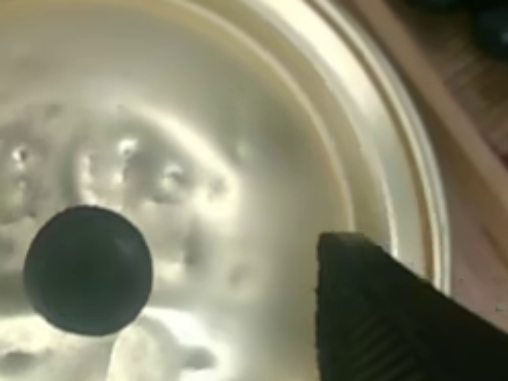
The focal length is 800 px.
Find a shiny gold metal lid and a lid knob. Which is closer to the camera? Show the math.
Shiny gold metal lid: at (25, 62), depth: about 18.5 cm
Lid knob: at (89, 271), depth: about 15.3 cm
Depths: 15.3 < 18.5
Closer to the camera: lid knob
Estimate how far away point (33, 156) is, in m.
0.180
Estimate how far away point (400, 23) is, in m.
0.268
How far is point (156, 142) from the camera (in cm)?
18.5
